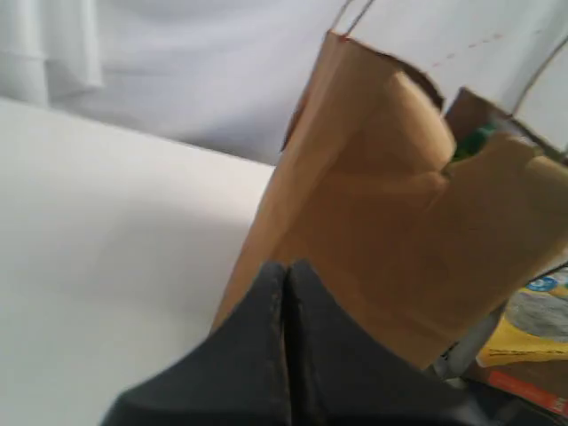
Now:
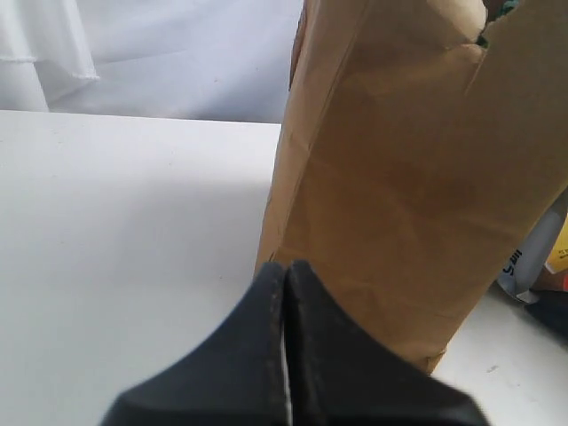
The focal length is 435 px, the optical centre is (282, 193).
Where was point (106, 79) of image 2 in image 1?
[110, 88]
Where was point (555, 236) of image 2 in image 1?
[488, 335]
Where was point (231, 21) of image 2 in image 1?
[240, 60]
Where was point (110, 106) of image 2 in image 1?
[108, 113]
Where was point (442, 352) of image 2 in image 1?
hidden
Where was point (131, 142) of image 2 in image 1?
[123, 159]
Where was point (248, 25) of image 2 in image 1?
[256, 66]
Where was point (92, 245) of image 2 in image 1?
[68, 259]
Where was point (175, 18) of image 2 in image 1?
[188, 46]
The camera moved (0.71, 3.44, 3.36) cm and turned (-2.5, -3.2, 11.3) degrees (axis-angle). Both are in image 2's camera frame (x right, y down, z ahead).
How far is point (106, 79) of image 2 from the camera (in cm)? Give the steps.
Same point in image 1: (110, 88)
Lens distortion: small
Without the rotation = (110, 88) rotated by (2.5, 3.2, -11.3) degrees = (117, 103)
Disparity in y = 103 - 79 = 24 px
Pixels from centre = 103 - 193 = -90 px
Depth = (focal length · move down - pixels from centre · move ahead) / disparity = (435 · 3.44 - (-90) · 3.36) / 24 = (1496.4 - (-302.4)) / 24 = 1798.8 / 24 = 75.0 cm
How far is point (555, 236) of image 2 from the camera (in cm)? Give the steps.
Same point in image 1: (488, 335)
Lens distortion: small
Without the rotation = (488, 335) rotated by (2.5, 3.2, -11.3) degrees = (539, 272)
Disparity in y = 272 - 236 = 36 px
Pixels from centre = 272 - 193 = 79 px
Depth = (focal length · move down - pixels from centre · move ahead) / disparity = (435 · 3.44 - 79 · 3.36) / 36 = (1496.4 - 265.44) / 36 = 1230.96 / 36 = 34.2 cm
